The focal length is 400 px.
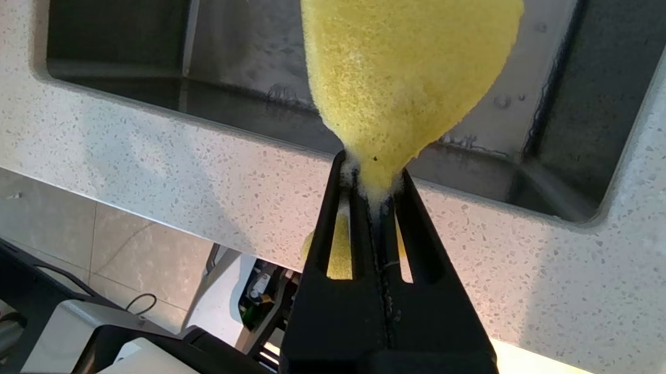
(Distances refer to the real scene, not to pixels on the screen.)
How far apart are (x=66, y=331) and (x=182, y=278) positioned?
1112mm

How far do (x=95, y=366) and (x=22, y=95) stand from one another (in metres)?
0.29

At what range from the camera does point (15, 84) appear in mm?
384

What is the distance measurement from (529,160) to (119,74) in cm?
48.5

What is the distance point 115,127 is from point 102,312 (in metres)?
0.23

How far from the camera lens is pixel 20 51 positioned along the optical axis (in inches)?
14.79

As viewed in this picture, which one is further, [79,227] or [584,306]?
[79,227]

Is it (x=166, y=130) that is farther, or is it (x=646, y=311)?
(x=166, y=130)

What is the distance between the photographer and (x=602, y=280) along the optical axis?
0.932 feet

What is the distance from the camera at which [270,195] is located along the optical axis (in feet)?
1.09

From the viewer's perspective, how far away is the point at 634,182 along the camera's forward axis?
0.875 feet

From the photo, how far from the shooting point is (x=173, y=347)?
457 mm

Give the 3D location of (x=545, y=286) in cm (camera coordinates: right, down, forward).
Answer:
(15.6, 7.3, 29.5)

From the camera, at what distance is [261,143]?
326 mm

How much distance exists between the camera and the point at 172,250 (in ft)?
4.85

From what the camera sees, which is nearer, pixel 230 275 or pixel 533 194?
pixel 533 194

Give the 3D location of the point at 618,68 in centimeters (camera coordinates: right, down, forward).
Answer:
(22.2, -9.2, 30.7)
